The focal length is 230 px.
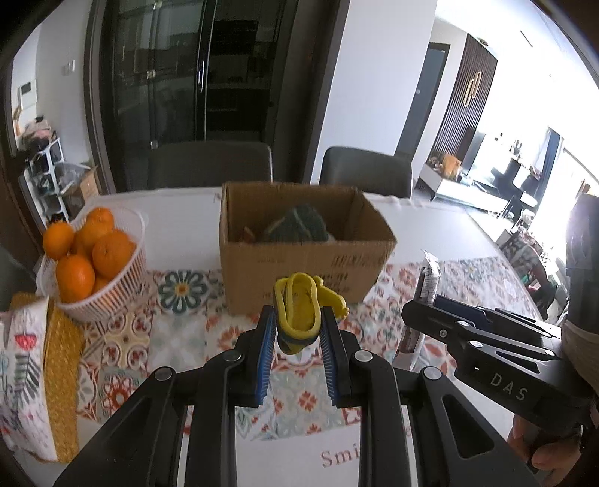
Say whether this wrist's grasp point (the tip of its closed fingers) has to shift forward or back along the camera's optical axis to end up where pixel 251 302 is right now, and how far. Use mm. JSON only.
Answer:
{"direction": "forward", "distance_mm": 198}

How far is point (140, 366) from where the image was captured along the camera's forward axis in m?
0.26

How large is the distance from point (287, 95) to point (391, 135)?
2.531 ft

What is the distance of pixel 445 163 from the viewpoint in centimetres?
219.7

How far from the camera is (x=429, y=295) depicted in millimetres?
144

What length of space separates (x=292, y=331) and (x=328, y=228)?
1.166ft

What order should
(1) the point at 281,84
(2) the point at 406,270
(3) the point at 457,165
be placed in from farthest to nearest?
(3) the point at 457,165 > (1) the point at 281,84 > (2) the point at 406,270

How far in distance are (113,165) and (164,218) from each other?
1.40 m

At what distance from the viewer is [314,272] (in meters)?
0.30

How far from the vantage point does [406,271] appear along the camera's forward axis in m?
0.49

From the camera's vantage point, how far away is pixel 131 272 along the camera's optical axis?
1.007 feet

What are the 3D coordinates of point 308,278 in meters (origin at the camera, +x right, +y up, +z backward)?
(0.007, -0.014, -0.133)

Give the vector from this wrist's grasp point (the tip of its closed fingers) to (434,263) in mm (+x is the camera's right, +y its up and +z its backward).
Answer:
(100, 29, -15)

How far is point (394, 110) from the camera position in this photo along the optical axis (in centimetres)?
123.4

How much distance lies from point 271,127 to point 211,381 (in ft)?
5.62

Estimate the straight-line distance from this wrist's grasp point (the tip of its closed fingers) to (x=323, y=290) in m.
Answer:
0.02

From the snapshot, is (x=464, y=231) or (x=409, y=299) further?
(x=464, y=231)

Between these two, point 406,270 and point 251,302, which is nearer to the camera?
point 251,302

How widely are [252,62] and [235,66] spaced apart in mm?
240

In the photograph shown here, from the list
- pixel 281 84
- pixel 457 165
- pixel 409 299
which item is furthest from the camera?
pixel 457 165

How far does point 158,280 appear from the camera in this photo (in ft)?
1.21

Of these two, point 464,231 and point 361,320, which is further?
point 464,231

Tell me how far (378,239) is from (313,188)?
138mm

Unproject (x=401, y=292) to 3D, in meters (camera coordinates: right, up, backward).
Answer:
(0.218, -0.079, -0.442)

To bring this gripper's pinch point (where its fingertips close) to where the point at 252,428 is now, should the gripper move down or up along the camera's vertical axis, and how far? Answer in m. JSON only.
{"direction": "down", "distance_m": 0.195}

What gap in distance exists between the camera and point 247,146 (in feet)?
1.91

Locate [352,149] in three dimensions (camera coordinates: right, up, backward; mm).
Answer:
(186, 354, -700)
